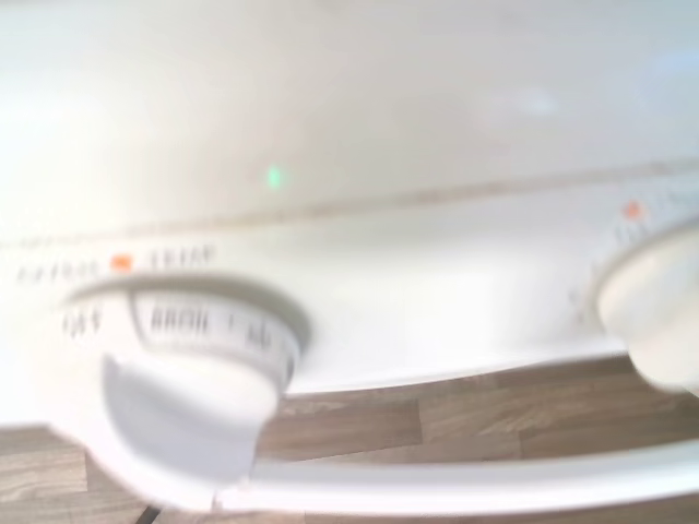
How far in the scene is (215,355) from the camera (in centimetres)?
13.3

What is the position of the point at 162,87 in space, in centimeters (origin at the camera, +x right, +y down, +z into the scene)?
(-3.0, -2.7, 10.1)

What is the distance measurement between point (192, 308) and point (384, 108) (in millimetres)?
56

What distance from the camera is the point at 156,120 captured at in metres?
0.10

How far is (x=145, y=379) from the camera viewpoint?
13.0 centimetres

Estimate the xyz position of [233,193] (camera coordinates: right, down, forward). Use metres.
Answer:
(-0.023, -0.013, 0.117)

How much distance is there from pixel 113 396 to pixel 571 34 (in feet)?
0.34

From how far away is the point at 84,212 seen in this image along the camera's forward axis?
11.6cm

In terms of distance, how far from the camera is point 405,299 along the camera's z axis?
0.16m

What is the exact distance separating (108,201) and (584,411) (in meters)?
1.07

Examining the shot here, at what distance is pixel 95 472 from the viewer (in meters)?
1.01

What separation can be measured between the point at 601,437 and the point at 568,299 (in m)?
0.99

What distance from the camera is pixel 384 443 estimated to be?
1040 mm

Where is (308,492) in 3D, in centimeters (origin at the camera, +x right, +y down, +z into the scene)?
(-1.8, 8.2, 23.8)

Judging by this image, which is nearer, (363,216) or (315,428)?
(363,216)

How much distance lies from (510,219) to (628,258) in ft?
0.13

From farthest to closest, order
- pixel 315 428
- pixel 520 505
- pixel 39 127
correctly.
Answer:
1. pixel 315 428
2. pixel 520 505
3. pixel 39 127

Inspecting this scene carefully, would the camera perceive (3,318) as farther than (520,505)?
No

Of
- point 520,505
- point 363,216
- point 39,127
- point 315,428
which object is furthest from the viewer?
point 315,428

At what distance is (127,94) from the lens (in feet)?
0.33

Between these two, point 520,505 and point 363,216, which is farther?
point 520,505

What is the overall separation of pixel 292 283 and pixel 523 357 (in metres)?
0.09

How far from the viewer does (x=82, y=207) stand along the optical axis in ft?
0.38
